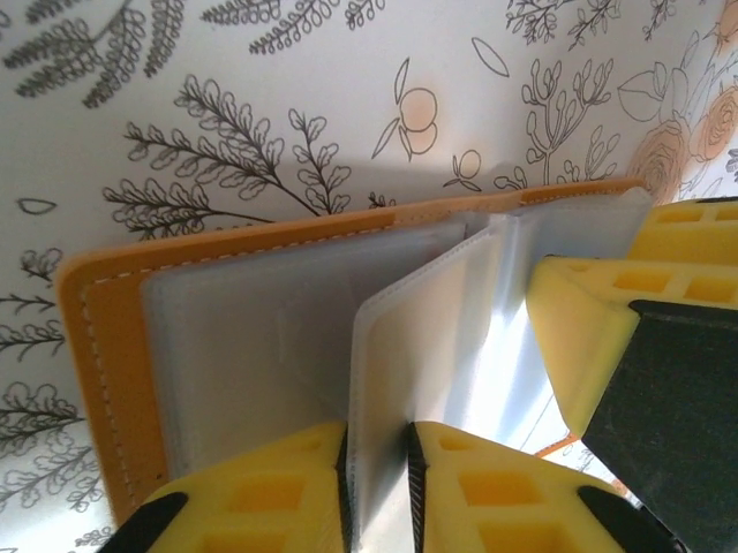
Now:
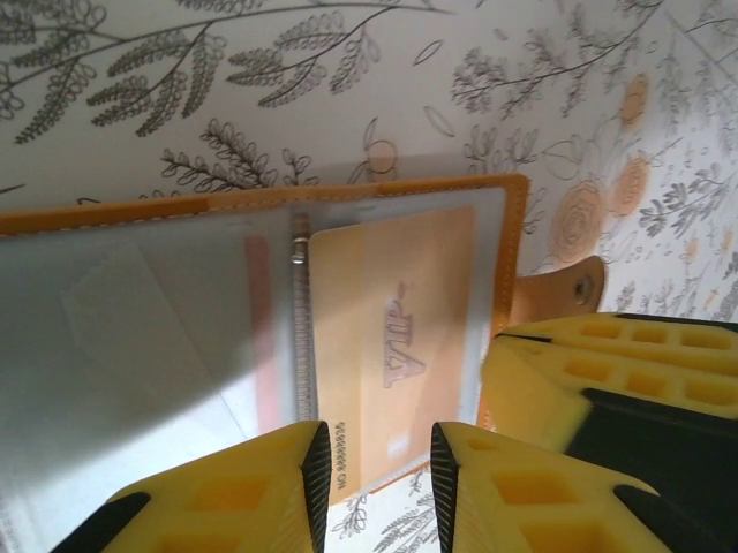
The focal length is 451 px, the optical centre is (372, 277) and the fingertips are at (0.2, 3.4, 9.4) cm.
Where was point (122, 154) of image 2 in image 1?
[69, 136]
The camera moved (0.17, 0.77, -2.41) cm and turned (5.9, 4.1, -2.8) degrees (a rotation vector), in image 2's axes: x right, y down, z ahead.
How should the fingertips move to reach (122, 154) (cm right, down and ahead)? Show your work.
In image 1: (69, 136)
Lens distortion: small
Without the rotation = (69, 136) rotated by (-5.9, -4.1, 2.8) degrees = (36, 164)
Shift in x = 36 - 122 = -86 px
Pixels from centre = 36 - 372 = -336 px
Depth = (focal length * move right - pixels from centre * move ahead) / shift = (451 * 0.17 - (-336) * (-2.41)) / (-86) = (76.67 - 809.76) / (-86) = -733.09 / (-86) = 8.5 cm
Right of the camera = (x - centre x) * depth / focal length = (122 - 372) * 8.5 / 451 = -4.7 cm
Down from the camera = (y - centre y) * depth / focal length = (154 - 277) * 8.5 / 451 = -2.3 cm
From the fingertips = (right, down, depth) - fingertips = (-4.7, -2.3, 8.5) - (0.2, 3.4, 9.4) = (-4.9, -5.7, -0.9) cm
Would closing now pinch that exact spot? no
